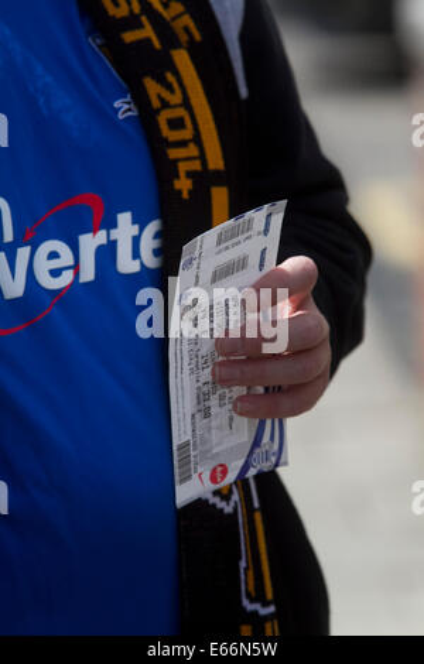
Say the depth of the folded ticket located at 195,353.
a. 0.857 m
b. 1.841 m
c. 0.399 m
d. 0.185 m
Answer:
a. 0.857 m
Measure the barcode on ticket located at 184,462 to the folded ticket located at 195,353, straight line.
a. 0.124 m
b. 0.013 m
c. 0.059 m
d. 0.028 m
Answer:
c. 0.059 m
Give me the range from the camera to the barcode on ticket located at 184,462.
a. 0.325 m
b. 0.530 m
c. 0.199 m
d. 0.865 m
Answer:
d. 0.865 m
